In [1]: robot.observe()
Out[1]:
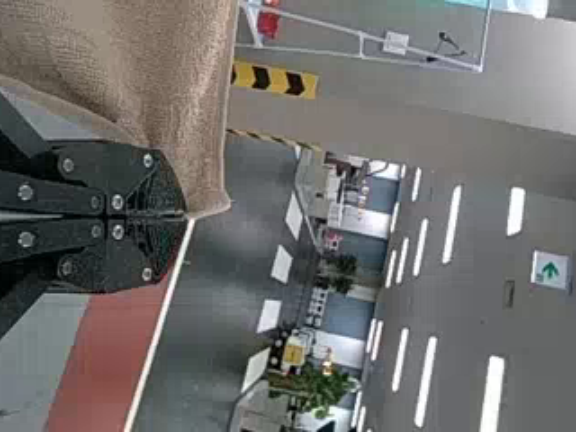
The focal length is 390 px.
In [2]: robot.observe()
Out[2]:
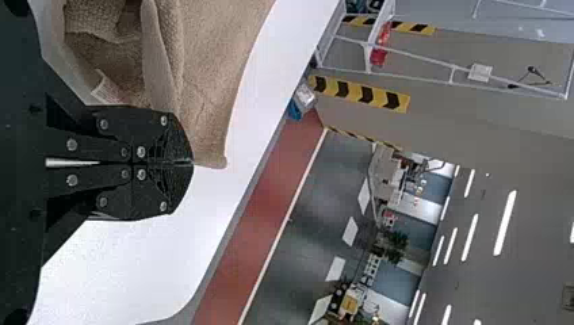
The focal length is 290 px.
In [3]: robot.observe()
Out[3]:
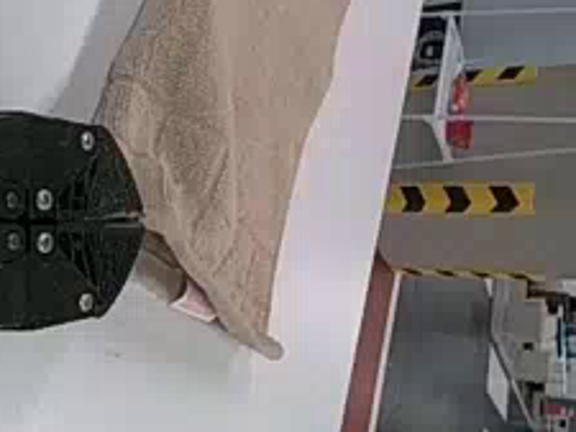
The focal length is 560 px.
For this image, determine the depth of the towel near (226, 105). Approximately 0.29m.
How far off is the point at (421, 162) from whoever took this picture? Approximately 2.35m.
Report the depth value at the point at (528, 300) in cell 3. Approximately 6.61m.
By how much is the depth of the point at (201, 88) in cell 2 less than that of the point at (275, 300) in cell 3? 0.09m.
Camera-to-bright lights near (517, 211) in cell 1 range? Approximately 3.66m.
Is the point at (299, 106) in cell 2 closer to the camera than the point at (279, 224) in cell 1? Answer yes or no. Yes.
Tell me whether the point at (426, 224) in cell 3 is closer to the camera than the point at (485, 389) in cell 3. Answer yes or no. Yes.
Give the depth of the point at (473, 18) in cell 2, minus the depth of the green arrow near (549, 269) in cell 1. -0.48m.
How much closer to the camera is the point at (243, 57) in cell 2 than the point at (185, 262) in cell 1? 2.68m.
